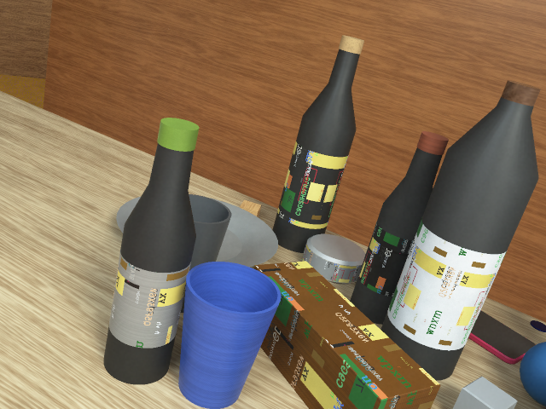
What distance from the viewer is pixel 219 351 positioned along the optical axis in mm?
457

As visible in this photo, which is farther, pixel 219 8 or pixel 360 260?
pixel 219 8

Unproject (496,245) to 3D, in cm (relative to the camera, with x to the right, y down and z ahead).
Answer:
(21.4, 4.0, 55.0)

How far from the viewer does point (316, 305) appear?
54.9cm

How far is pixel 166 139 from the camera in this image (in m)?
0.43

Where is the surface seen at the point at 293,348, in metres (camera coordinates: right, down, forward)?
(0.020, 0.136, 0.537)

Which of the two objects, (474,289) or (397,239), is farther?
(397,239)

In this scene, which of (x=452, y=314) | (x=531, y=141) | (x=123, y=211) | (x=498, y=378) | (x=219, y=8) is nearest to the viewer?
(x=531, y=141)

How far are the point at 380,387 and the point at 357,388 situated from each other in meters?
0.02

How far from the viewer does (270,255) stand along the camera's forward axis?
0.74 metres

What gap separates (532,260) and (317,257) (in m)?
0.54

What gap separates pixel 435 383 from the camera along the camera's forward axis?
0.48 meters

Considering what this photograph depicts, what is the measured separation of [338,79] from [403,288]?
29.5 centimetres

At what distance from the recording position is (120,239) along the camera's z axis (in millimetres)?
726

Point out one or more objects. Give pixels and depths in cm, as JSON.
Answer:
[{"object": "box", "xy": [338, 348], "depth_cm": 49.1}, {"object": "cup", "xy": [223, 332], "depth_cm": 44.8}, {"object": "bottle", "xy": [465, 233], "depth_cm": 54.6}]

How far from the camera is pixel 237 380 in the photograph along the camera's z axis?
1.579 ft

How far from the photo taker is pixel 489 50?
1.02 meters

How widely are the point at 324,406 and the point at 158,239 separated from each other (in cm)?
21.0
